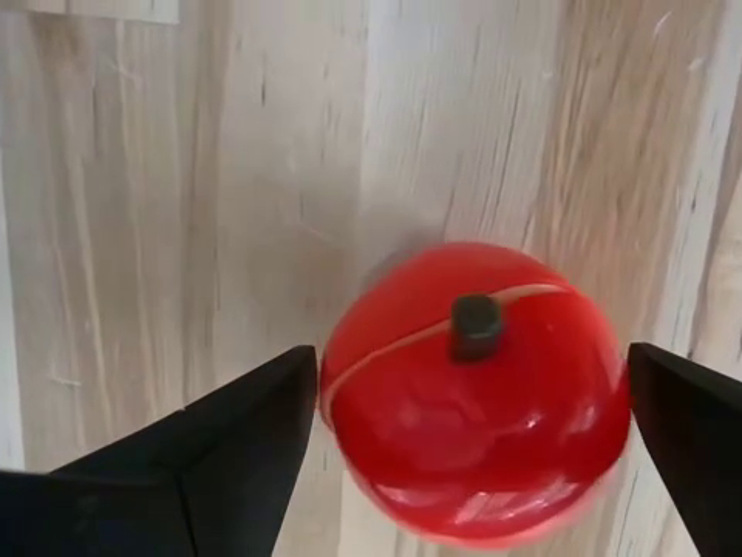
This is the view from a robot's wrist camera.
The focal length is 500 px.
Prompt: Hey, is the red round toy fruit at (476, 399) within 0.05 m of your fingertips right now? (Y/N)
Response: Y

